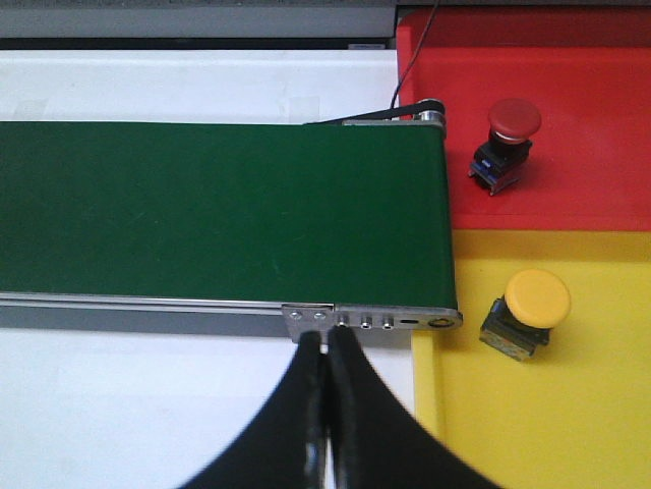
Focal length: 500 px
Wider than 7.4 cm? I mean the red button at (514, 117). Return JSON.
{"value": false}

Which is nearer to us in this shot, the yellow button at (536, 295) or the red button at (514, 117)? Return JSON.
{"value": "yellow button"}

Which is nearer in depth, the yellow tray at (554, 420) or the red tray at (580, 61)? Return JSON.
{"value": "yellow tray"}

